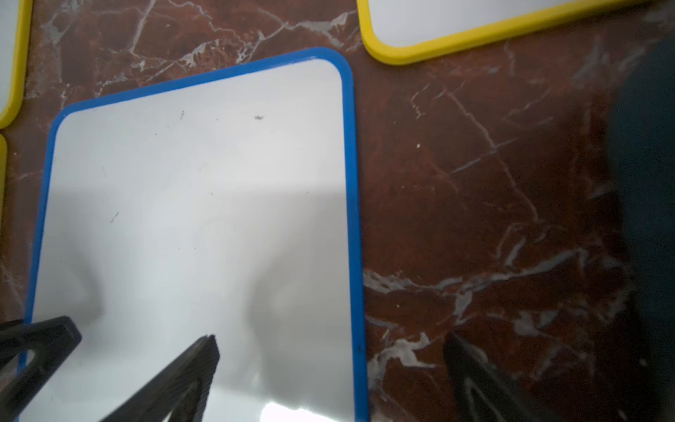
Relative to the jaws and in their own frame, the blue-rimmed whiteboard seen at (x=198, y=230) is 7.4 centimetres left, 2.1 centimetres up and 5.0 centimetres forward.
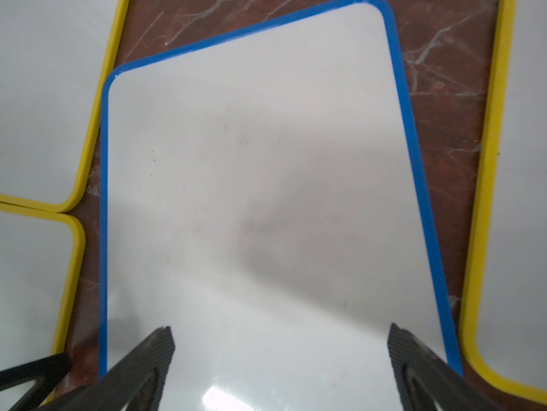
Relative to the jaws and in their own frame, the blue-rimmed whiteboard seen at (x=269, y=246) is 0.7 centimetres left, 0.4 centimetres up and 5.4 centimetres forward.
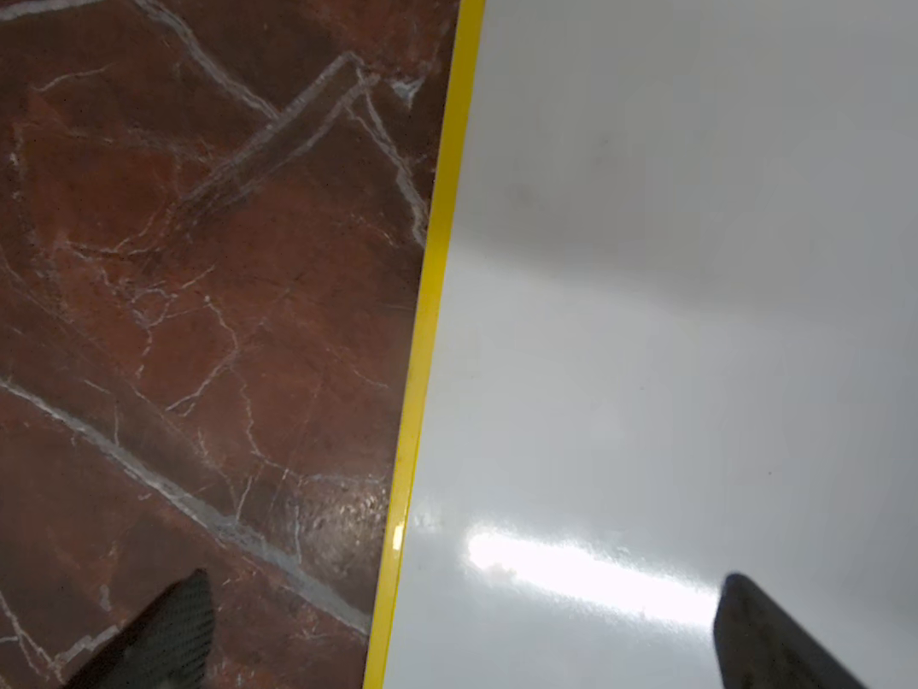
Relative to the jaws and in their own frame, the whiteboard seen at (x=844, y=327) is 9.8 centimetres right, 1.5 centimetres up and 6.1 centimetres forward.
